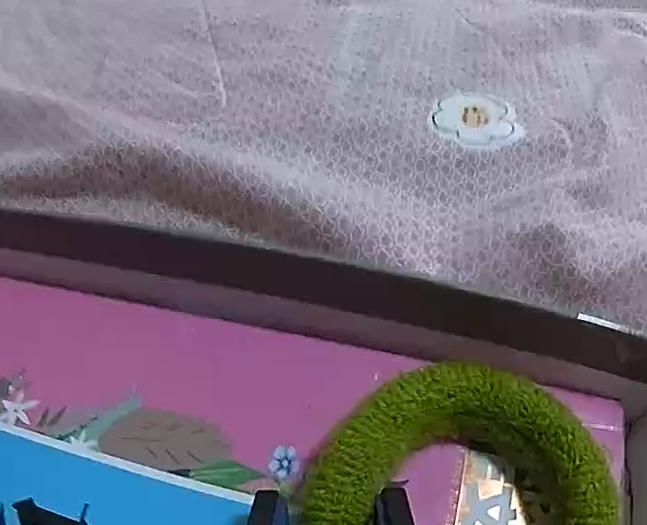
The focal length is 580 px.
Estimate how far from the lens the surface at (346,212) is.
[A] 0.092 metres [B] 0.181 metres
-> [B] 0.181 metres
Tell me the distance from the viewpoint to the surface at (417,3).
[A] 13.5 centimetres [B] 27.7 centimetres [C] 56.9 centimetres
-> [B] 27.7 centimetres
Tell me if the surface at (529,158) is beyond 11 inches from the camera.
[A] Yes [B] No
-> [B] No
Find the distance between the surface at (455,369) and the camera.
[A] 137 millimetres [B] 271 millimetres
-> [A] 137 millimetres
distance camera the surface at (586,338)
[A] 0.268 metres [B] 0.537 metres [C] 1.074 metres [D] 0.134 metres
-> [D] 0.134 metres
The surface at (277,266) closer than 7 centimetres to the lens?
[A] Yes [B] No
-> [B] No
